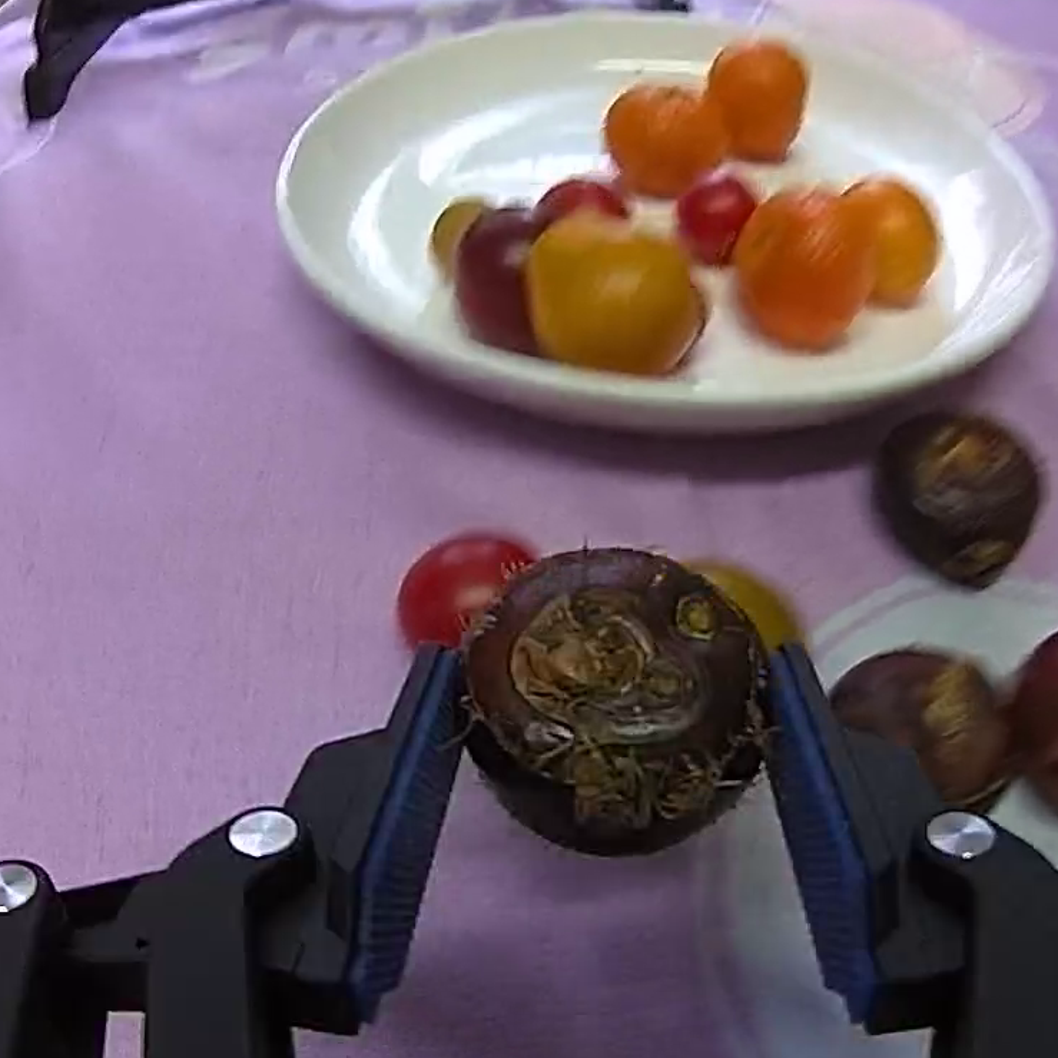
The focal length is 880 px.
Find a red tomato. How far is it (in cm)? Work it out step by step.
Location: (458, 579)
Edges: (405, 637), (497, 535)
Size in the image = sqrt((497 - 405)**2 + (637 - 535)**2) = 137 px
True size ~ 2.8 cm
Distance from the camera = focal length * true size / size in the image = 880 * 2.8 / 137 = 18.0 cm
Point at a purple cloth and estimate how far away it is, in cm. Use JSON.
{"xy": [20, 526], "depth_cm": 19.7}
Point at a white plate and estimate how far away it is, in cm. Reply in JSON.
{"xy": [497, 113], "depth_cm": 33.7}
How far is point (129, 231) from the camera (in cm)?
28.6
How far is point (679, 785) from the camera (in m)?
0.103
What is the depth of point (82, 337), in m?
0.247
